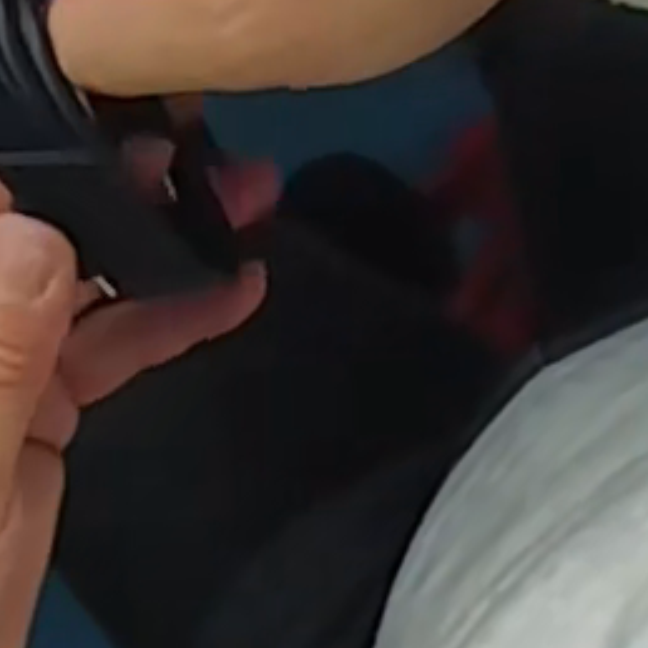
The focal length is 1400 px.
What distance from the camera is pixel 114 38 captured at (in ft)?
0.74

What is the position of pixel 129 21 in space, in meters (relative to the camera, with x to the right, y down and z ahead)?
(-0.031, -0.049, 0.224)

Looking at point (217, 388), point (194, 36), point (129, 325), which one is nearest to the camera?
point (194, 36)

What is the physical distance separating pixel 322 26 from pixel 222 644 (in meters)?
0.30

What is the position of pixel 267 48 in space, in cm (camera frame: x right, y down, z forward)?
(-0.9, -4.3, 21.9)

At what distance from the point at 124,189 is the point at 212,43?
1.35 inches

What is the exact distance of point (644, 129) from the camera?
504 millimetres

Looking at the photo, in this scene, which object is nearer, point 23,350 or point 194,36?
point 194,36

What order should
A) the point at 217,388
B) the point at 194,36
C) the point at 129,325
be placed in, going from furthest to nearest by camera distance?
the point at 217,388
the point at 129,325
the point at 194,36

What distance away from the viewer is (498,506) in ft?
1.27

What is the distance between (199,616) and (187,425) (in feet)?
0.21

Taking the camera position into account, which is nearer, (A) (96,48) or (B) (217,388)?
(A) (96,48)

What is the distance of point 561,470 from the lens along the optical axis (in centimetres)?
37.8

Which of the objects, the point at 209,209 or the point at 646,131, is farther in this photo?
the point at 646,131

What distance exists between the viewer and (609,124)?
51.3 centimetres

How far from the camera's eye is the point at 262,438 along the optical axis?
0.46 metres

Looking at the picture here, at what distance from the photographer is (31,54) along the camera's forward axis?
9.08 inches

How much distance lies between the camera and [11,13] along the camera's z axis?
0.758 ft

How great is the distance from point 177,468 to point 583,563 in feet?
0.64

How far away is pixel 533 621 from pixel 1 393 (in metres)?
0.12

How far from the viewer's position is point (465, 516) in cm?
39.9

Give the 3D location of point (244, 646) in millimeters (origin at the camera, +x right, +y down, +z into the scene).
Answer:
(-25, 105, 467)

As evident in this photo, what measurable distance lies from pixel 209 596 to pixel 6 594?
7.68 inches
